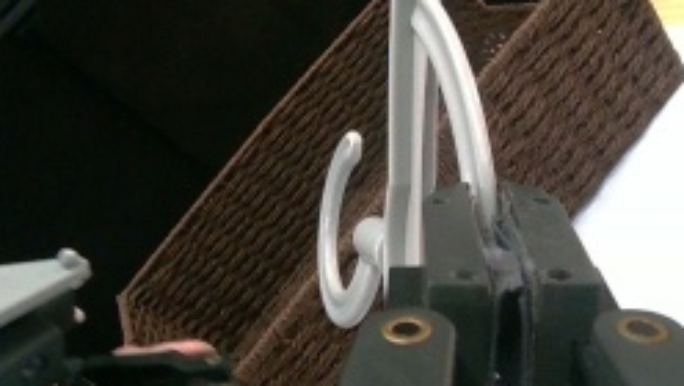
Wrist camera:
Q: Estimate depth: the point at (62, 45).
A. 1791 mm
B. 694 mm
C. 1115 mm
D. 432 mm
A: C
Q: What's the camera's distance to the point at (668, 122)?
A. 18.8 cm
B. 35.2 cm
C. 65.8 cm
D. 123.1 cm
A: B
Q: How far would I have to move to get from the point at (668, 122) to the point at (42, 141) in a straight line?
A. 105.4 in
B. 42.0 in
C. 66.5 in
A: B
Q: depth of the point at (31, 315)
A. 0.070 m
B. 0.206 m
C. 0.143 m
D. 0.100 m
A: B
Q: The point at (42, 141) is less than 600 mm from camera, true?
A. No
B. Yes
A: A
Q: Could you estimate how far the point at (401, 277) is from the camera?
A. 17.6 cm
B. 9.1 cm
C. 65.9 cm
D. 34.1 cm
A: B
